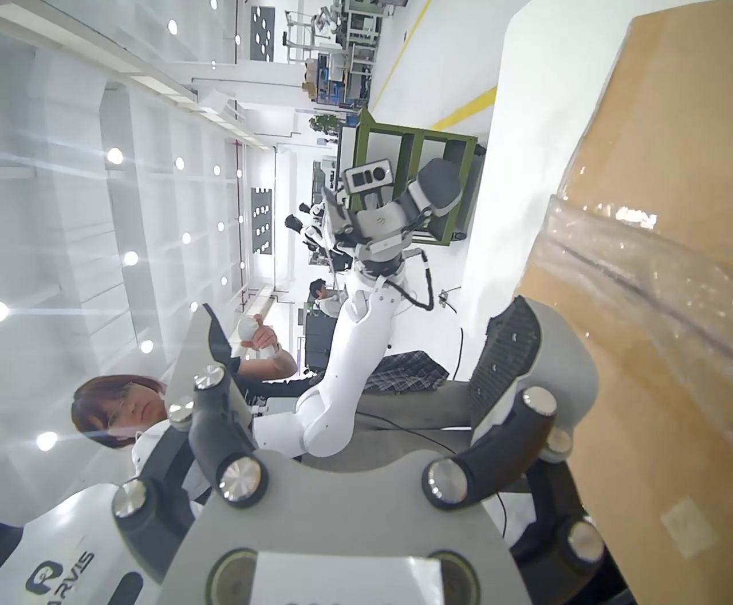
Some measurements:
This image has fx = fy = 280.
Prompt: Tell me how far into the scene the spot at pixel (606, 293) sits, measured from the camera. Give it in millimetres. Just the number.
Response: 128

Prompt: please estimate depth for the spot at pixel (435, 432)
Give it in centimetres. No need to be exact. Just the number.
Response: 76

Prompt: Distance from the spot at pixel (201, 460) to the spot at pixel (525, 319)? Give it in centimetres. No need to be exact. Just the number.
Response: 9

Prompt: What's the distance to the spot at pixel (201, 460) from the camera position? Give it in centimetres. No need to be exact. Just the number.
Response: 6

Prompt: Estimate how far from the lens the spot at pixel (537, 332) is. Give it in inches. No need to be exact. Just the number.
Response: 3

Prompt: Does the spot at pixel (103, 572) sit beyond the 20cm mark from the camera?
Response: yes

